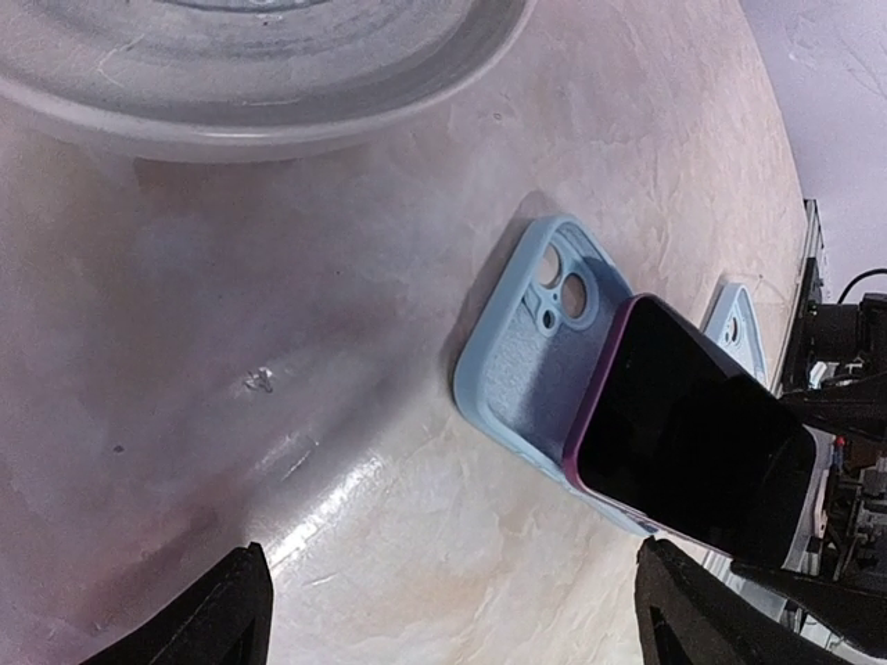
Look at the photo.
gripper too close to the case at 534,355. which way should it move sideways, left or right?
left

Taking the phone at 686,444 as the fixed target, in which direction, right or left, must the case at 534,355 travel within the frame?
right

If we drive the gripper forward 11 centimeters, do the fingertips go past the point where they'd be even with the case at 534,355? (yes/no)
yes

